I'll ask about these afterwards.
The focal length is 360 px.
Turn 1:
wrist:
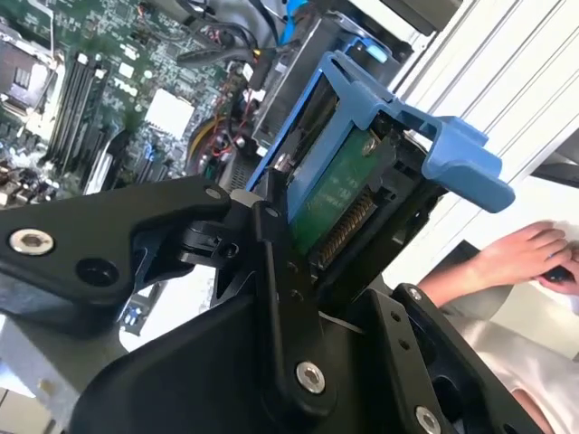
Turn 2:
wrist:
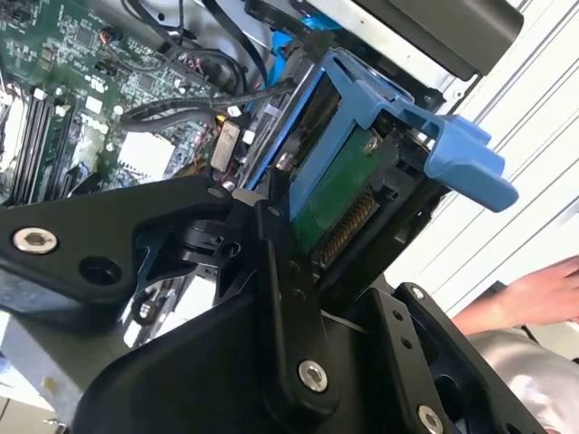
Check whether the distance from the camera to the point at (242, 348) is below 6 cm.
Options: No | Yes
No
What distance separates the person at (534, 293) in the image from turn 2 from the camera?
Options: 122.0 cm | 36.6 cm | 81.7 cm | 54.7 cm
54.7 cm
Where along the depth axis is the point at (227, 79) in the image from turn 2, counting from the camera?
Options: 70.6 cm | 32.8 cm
32.8 cm
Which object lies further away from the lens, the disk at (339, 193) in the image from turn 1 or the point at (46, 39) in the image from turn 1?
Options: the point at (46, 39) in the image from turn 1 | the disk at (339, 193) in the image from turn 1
the point at (46, 39) in the image from turn 1
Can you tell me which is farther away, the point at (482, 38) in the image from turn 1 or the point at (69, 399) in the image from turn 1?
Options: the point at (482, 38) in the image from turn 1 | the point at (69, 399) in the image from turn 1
the point at (482, 38) in the image from turn 1
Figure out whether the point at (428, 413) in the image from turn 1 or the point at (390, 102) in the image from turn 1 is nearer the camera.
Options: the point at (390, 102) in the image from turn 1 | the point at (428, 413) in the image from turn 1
the point at (428, 413) in the image from turn 1
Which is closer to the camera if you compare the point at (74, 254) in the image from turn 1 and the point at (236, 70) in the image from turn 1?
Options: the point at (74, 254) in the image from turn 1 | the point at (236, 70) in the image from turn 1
the point at (74, 254) in the image from turn 1
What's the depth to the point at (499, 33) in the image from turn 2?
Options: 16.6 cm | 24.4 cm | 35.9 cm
16.6 cm
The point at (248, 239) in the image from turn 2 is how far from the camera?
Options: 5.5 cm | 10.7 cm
10.7 cm
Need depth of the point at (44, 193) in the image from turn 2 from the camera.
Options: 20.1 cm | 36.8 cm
36.8 cm
